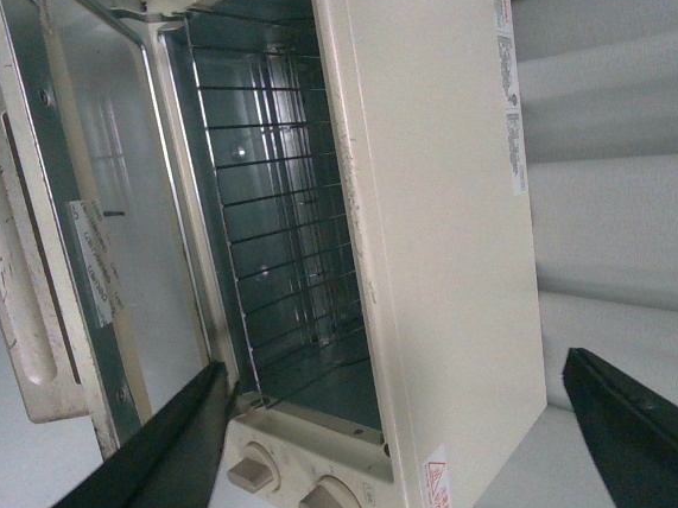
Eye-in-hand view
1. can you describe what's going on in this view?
a cream-coloured toaster oven with its door open appears tilted in the frame, showing a wire rack inside with nothing on it. there are labels on its outer side and some wear marks along its edge. dark gripper fingers show at the bottom, and pale grey folded material is on the right.
2. So how far is the surface at (490, 21) from the oven near (433, 205)?
148 millimeters
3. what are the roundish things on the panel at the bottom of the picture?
control knobs
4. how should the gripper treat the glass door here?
hold it by its handle and move it slowly so the glass doesn't get knocked.
5. Work out how far the oven near (433, 205) is from the camera's viewpoint.
258 millimeters
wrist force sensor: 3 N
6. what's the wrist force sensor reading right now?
the wrist force sensor reads 3 N.
